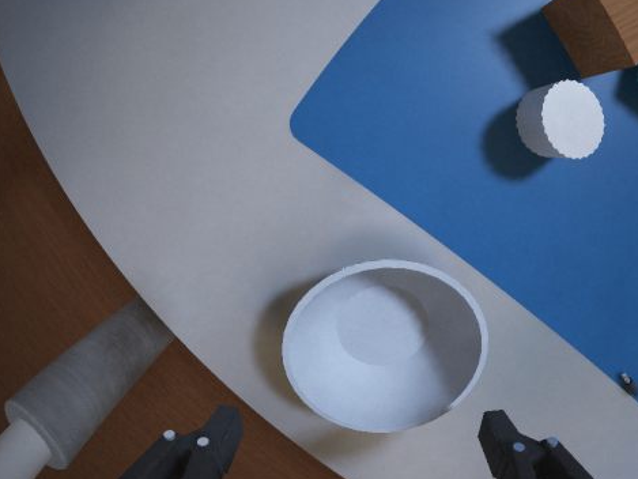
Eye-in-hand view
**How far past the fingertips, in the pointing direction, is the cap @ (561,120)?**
1.9 cm.

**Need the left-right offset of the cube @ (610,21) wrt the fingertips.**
Right by 10.3 cm.

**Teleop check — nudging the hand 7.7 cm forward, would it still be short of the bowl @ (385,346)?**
No.

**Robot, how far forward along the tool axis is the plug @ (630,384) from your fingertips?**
4.6 cm.

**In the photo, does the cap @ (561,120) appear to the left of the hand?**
No.

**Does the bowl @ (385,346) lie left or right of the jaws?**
Right.

